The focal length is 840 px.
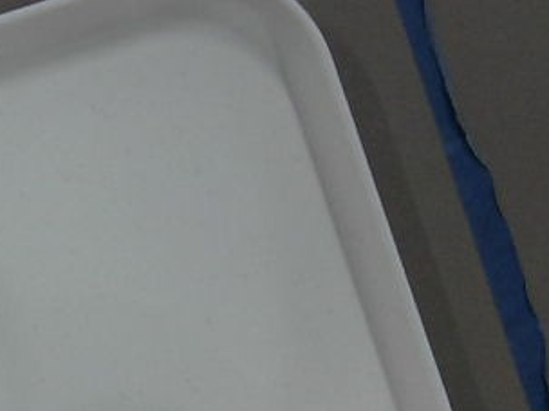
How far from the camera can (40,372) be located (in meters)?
0.21

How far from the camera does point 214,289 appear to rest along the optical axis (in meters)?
0.22

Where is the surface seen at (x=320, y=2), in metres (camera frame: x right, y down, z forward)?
(0.012, -0.054, 0.228)

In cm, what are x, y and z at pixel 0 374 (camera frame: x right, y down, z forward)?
(-7.0, 4.3, 20.8)

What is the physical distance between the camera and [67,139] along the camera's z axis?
0.704 ft

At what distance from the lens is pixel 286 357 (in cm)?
21.8

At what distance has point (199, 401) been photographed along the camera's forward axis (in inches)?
8.43

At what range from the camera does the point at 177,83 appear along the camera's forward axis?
0.22 meters

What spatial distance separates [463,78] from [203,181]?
75 mm

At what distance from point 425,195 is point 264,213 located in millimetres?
44

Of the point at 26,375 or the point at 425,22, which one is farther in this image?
the point at 425,22

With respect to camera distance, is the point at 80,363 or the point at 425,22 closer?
the point at 80,363

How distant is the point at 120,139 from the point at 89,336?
5.2cm

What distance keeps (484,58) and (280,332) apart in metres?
0.09

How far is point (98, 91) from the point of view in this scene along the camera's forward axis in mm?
217

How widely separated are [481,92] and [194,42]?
7.8cm

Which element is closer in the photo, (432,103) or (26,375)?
(26,375)

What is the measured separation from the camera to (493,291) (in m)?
0.23

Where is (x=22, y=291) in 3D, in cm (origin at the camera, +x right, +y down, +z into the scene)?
(-6.4, 2.2, 21.0)

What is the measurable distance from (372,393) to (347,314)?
2.2 cm

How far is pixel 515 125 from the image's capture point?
0.765 feet
